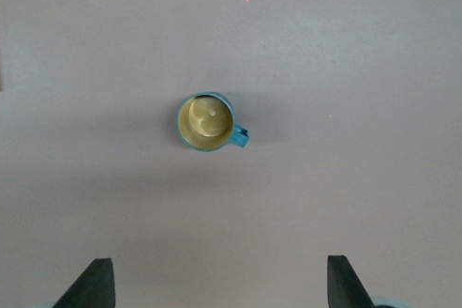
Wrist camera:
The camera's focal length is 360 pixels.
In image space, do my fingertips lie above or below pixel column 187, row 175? In the frame, the fingertips are below pixel column 187, row 175.
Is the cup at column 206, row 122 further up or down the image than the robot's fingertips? In the image, the cup at column 206, row 122 appears further up.
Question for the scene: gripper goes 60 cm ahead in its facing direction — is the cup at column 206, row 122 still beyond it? Nope
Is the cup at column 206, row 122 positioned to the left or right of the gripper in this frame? It's left for the cup at column 206, row 122.
